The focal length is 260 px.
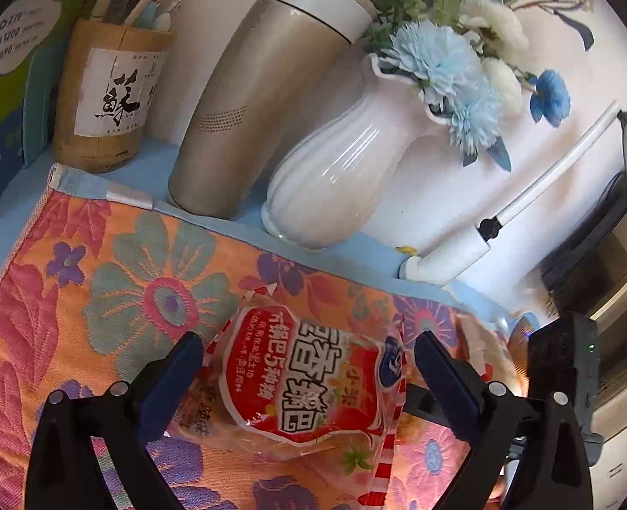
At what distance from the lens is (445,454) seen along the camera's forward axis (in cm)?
17.4

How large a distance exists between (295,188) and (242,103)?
0.078 m

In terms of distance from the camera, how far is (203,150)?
0.159m

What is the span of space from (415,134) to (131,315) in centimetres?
21.7

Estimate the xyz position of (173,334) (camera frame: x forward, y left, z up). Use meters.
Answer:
(0.124, 0.076, -0.043)

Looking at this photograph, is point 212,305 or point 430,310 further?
point 430,310

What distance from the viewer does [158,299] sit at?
129 millimetres

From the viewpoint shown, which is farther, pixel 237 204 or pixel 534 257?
pixel 534 257

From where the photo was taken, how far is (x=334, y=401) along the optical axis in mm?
89

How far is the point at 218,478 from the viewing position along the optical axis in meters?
0.088

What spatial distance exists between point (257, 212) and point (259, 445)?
7.83 inches

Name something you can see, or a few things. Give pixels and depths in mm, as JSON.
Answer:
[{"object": "white vase", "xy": [338, 171], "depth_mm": 187}, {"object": "red snack bag", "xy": [312, 376], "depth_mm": 93}, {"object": "beige flask", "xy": [244, 107], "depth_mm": 140}]

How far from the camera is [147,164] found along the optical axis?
0.194m

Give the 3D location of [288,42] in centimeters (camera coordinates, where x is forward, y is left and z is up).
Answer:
(11.0, 1.3, 11.7)

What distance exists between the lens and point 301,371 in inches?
3.66

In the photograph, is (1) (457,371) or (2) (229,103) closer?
(1) (457,371)

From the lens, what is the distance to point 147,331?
115 millimetres

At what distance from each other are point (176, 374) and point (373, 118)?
188 millimetres
